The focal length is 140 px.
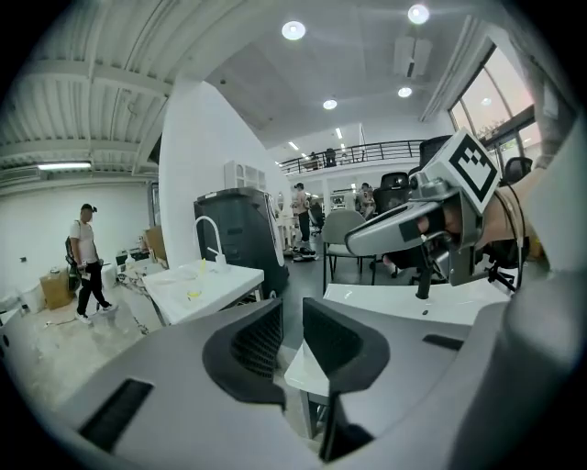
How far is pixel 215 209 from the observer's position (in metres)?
1.01

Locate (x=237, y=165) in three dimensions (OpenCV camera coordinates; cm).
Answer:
(-98.0, -118.4, 219.1)

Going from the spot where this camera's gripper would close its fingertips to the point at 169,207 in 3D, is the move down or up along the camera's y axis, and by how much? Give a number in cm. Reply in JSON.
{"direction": "up", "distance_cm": 26.3}

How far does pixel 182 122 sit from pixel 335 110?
5339mm

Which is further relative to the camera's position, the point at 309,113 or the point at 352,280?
the point at 309,113

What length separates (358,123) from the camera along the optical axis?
4410 millimetres

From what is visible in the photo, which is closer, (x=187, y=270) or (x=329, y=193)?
(x=187, y=270)

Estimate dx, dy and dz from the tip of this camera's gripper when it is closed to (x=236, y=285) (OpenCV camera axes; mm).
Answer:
(-257, 174, 451)

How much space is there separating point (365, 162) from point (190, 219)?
19.400 feet

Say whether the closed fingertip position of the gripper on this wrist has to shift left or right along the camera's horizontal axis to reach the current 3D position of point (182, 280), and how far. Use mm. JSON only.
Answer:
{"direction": "left", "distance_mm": 685}

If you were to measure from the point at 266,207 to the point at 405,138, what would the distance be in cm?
709.8

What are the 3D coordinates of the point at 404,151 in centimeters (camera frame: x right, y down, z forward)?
(457.6, -336.2, 432.3)

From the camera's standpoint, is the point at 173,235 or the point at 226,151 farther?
the point at 226,151

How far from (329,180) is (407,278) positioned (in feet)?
16.39

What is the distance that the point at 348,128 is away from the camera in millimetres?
4743

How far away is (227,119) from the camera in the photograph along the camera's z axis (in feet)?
6.99

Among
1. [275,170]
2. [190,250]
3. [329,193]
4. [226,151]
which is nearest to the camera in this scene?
[190,250]

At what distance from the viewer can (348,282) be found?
59.07 inches

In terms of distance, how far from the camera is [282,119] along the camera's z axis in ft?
15.22

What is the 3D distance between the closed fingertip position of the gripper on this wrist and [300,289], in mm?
1432

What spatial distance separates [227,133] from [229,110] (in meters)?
0.62

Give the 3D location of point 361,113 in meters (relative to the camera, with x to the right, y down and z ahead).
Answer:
(2.613, -4.567, 3.967)

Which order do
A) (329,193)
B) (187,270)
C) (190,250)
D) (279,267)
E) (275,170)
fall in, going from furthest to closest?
1. (329,193)
2. (275,170)
3. (279,267)
4. (190,250)
5. (187,270)

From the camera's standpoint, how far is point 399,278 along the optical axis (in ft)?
4.40

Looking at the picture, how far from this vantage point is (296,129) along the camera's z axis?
506.1 cm

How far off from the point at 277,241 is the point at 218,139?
216.6 centimetres

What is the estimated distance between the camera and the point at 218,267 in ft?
2.45
